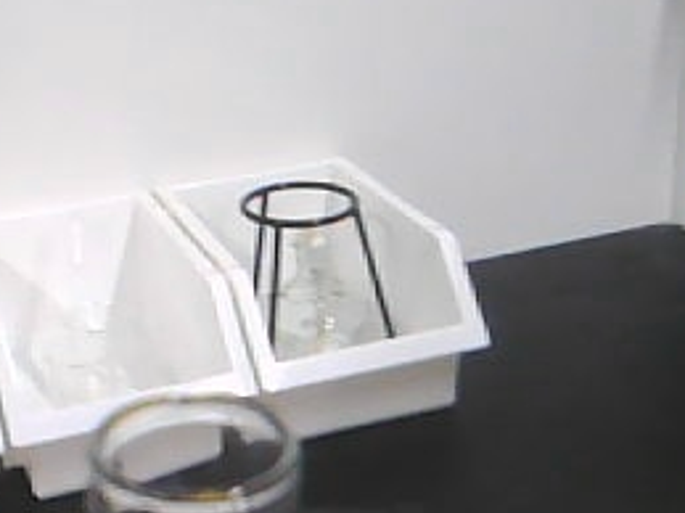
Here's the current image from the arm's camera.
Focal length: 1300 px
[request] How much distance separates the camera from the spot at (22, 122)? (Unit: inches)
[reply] 35.8
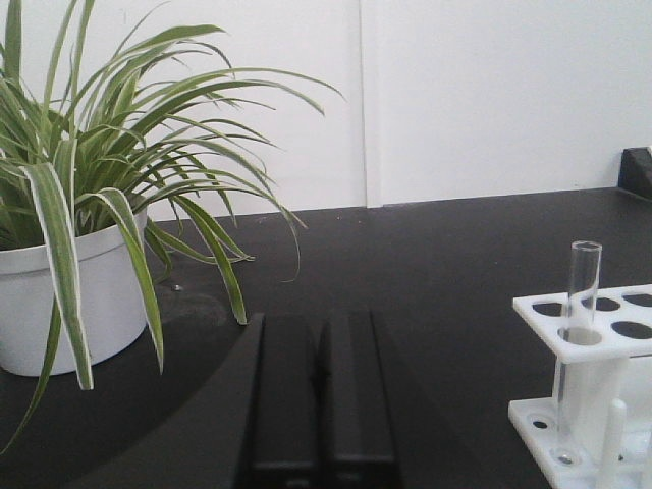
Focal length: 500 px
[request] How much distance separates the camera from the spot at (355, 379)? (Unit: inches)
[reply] 3.5
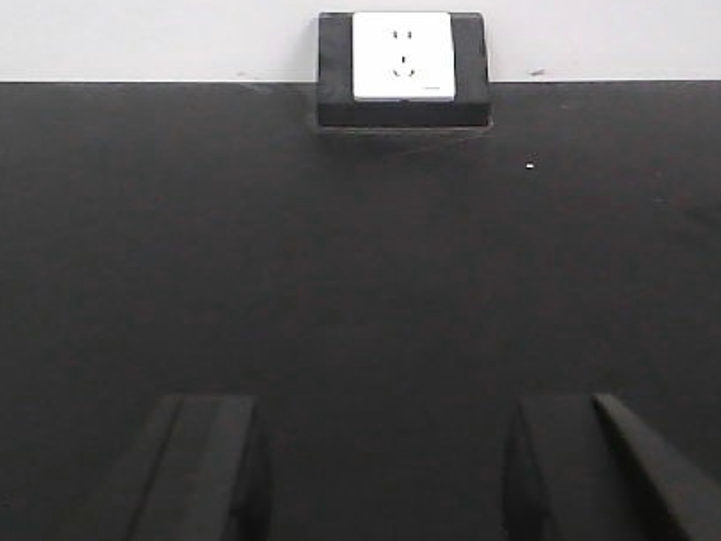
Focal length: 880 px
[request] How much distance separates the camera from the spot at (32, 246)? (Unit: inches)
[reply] 23.8
